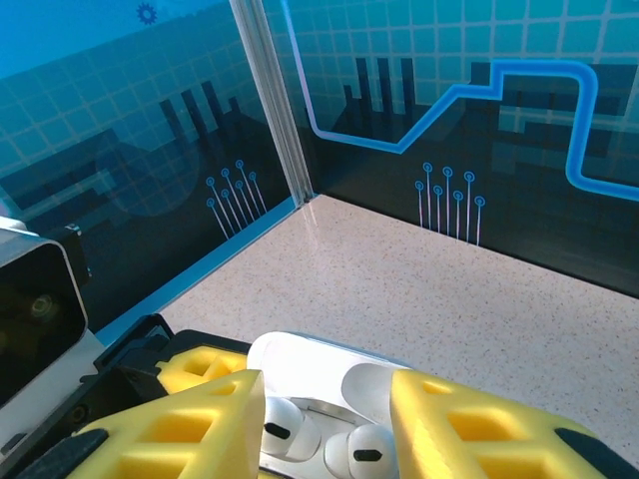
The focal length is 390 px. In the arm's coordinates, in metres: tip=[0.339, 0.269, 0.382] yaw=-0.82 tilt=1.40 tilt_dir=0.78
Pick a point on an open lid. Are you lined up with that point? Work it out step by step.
Open lid: at (310, 354)
Where the gripper would land if it went straight down: (343, 434)
Gap right in the image ≈ -0.009 m
Gap up in the image ≈ 0.023 m
Image right, in the arm's axes = (cos(yaw), sin(yaw)) = (cos(-0.82), sin(-0.82)) = (0.682, -0.731)
Image up, in the arm's axes = (-sin(yaw), cos(yaw)) = (0.731, 0.682)
Move = gap right × image right + gap up × image up = -0.009 × (0.682, -0.731) + 0.023 × (0.731, 0.682) = (0.011, 0.022) m
New position = tip + move = (0.339, 0.269) + (0.011, 0.022) = (0.350, 0.291) m
Distance to move = √(0.011² + 0.022²) = 0.025 m
Lined up (within 0.02 m)? 0.025 ≥ 0.02, so no
